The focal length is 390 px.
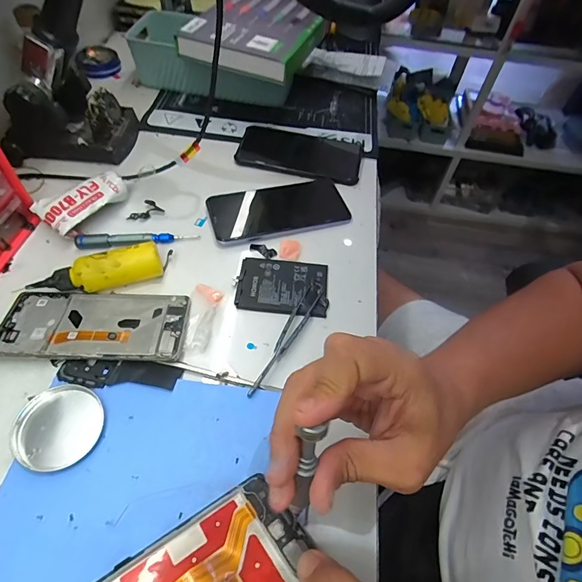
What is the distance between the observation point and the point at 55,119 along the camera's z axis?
0.464m

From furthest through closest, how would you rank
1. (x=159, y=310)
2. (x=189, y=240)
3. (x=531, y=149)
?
(x=531, y=149) > (x=189, y=240) > (x=159, y=310)

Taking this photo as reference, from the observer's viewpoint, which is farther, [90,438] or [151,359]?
[151,359]

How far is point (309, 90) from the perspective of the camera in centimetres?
64.7

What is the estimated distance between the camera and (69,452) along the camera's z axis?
0.980ft

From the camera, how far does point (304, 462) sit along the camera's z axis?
0.217m

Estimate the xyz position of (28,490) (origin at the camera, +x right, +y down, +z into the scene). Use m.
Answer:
(-0.191, 0.144, 0.285)

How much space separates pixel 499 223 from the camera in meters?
1.645

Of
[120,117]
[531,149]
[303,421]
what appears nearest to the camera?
[303,421]

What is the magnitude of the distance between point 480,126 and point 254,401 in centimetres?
142.4

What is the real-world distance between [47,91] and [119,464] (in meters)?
0.421

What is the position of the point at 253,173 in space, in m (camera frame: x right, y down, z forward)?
(-0.050, -0.155, 0.518)

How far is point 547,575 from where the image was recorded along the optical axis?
26.9 centimetres

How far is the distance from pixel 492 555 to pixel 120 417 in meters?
0.317

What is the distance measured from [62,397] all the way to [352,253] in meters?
0.313

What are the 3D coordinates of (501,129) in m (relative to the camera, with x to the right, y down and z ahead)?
(0.756, -0.581, 1.407)

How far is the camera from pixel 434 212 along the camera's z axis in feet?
5.408

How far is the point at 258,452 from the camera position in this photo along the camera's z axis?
30.7 centimetres

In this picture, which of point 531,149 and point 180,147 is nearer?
point 180,147

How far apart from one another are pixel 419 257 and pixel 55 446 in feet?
4.620

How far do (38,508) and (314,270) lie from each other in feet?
1.005

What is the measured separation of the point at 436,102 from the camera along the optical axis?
1.451 m

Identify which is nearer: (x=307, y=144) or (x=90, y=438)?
(x=90, y=438)
